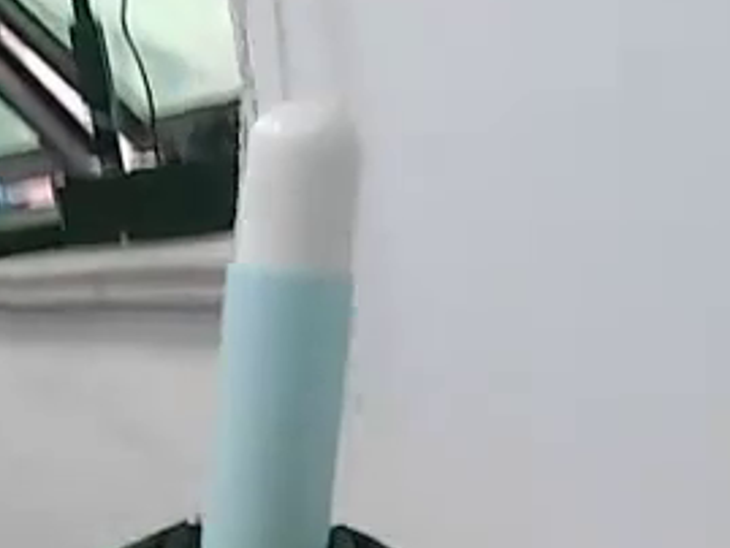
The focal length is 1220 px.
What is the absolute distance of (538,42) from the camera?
0.577 m

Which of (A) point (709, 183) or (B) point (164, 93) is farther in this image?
(B) point (164, 93)

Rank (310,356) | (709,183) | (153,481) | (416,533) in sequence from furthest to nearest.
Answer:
(153,481) > (416,533) > (709,183) > (310,356)

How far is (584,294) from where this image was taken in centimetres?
57.7

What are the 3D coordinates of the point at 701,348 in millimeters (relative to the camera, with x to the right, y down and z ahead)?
(146, 33, 535)

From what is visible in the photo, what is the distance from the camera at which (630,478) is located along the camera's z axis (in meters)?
0.572

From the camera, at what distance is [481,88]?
607mm

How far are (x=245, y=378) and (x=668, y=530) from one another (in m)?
0.478

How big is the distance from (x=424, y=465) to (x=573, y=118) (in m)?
0.216

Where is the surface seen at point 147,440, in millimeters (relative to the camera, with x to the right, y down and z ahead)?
(-161, 123, 897)

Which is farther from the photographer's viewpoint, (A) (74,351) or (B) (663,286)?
(A) (74,351)

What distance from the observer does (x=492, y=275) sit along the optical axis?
2.028 feet

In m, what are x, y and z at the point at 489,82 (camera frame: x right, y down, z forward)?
(0.061, -0.094, 0.602)

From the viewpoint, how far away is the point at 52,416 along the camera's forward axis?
1.007m

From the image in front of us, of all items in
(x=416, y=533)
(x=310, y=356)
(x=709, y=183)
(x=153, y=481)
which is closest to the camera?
(x=310, y=356)

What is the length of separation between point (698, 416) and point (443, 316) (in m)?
0.155

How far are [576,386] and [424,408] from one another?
107 mm

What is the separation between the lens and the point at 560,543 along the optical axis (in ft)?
1.999

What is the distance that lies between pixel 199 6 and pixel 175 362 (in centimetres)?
38.9

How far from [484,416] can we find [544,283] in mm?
85

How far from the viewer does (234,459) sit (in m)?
0.121

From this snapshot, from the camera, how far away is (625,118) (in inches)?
21.60

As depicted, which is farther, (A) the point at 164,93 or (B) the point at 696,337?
(A) the point at 164,93
